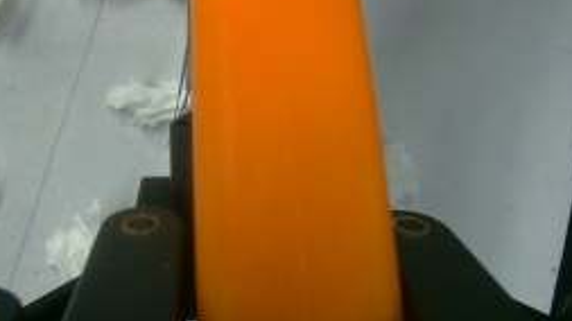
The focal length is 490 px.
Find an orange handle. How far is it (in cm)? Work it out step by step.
Pixel: (299, 295)
Endpoints: (195, 190), (385, 179)
Size in the image = √((385 - 195)² + (190 - 179)²) = 190 px
Physical size ≈ 2.8 cm
Distance from the camera = focal length · physical size / size in the image = 490 · 2.8 / 190 = 7.2 cm
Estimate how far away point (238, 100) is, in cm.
7.2
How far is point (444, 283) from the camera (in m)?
0.07
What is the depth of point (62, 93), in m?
0.19
